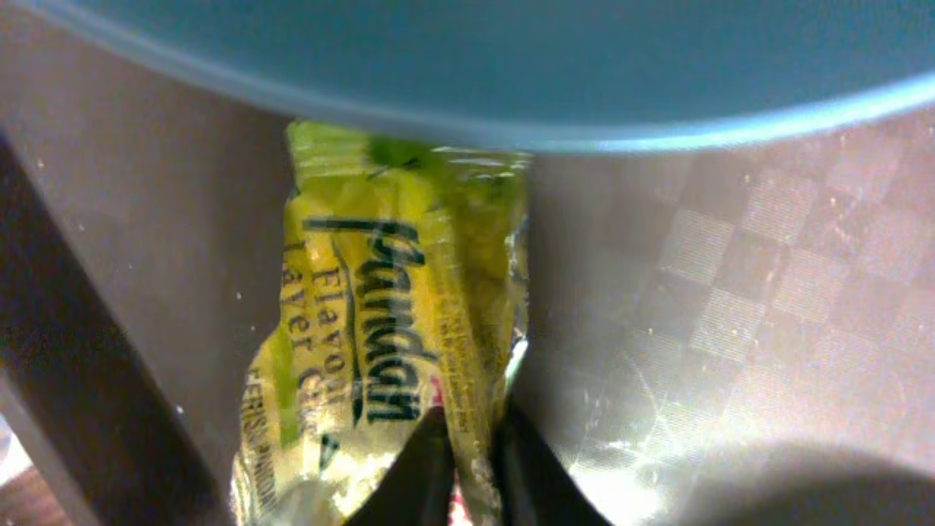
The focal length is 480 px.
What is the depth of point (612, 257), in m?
0.092
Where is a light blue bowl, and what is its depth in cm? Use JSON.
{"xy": [544, 88], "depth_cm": 4.6}
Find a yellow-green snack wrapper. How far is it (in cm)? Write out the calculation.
Pixel: (390, 344)
Endpoints: (279, 323), (512, 357)
Size in pixels = √((512 − 279)² + (357 − 323)²) = 235 px
Actual size ≈ 4.3 cm
Depth = focal length × actual size / size in pixels = 480 × 4.3 / 235 = 8.8 cm
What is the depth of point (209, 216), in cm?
9.1
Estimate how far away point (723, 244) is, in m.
0.091
